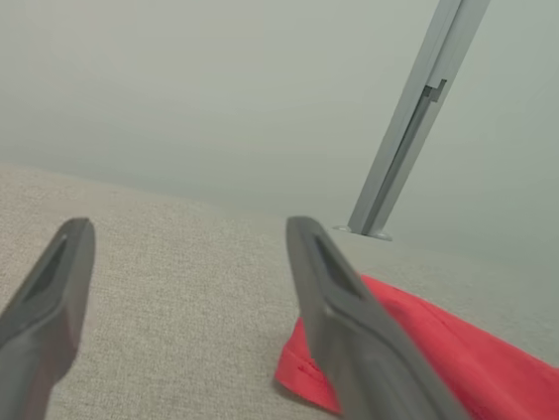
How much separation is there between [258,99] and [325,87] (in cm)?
9.8

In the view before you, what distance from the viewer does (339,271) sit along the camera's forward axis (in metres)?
0.090

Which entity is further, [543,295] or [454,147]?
[454,147]

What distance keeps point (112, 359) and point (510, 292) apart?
379 millimetres

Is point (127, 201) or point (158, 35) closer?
point (127, 201)

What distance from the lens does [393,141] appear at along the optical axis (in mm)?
783

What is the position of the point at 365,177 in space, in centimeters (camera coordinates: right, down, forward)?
(13.2, -5.2, 80.2)

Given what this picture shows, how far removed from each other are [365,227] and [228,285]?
1.753 ft

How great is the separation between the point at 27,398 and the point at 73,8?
25.71 inches

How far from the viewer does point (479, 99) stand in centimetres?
77.5

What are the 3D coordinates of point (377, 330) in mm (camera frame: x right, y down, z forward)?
(14, 17, 77)

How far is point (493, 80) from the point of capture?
2.504 ft

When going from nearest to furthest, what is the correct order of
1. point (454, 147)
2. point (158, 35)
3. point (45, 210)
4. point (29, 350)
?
point (29, 350) → point (45, 210) → point (158, 35) → point (454, 147)

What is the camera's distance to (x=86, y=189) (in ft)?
1.368

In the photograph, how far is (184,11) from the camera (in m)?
0.629

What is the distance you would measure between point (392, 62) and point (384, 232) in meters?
0.289

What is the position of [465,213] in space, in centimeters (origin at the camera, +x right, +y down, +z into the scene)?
(30.2, 0.5, 87.2)

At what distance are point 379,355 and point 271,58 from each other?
652mm

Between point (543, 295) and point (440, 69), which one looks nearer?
point (543, 295)

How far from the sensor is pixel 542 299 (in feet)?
1.645

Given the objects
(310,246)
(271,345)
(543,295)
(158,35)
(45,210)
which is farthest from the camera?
(158,35)

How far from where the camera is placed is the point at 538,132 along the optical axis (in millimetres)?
814

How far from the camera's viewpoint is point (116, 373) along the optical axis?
0.821 feet
